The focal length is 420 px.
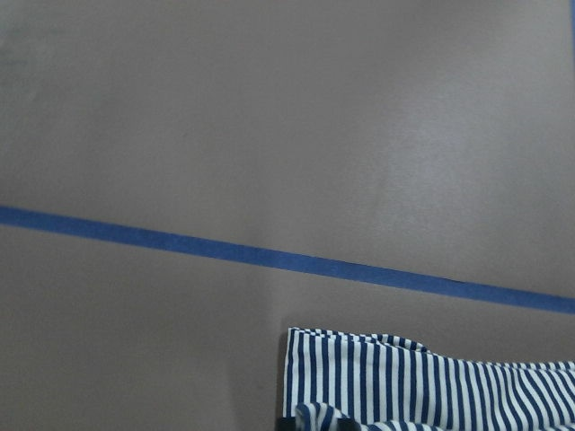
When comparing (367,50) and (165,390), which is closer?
(165,390)

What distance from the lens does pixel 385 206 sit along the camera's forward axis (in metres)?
0.277

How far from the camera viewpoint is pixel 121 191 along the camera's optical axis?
26.4cm

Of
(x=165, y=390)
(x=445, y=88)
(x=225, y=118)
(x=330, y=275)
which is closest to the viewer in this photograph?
(x=165, y=390)

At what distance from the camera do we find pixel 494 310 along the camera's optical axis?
0.262m

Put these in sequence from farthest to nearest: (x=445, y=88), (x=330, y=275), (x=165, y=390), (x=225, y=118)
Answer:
1. (x=445, y=88)
2. (x=225, y=118)
3. (x=330, y=275)
4. (x=165, y=390)

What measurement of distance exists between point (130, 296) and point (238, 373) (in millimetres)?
77

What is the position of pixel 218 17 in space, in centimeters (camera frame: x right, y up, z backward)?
(-5.2, 15.0, -31.3)

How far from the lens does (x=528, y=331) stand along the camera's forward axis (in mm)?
259

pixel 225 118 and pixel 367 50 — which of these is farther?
pixel 367 50

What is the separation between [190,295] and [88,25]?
21.1cm

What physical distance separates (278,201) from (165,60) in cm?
13.2

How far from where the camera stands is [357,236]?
0.882 feet

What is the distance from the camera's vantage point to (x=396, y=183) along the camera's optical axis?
0.931 feet

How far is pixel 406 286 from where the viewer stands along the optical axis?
261mm

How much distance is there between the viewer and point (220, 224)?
0.863 ft

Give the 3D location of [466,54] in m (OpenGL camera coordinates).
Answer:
(0.139, 0.127, -0.324)

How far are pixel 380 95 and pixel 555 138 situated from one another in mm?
134

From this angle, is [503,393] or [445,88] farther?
[445,88]

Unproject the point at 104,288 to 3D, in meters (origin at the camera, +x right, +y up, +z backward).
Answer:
(-0.107, -0.041, -0.244)

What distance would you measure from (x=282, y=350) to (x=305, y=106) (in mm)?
166

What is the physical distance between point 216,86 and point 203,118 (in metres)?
0.027

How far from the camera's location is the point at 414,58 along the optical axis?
31.8cm
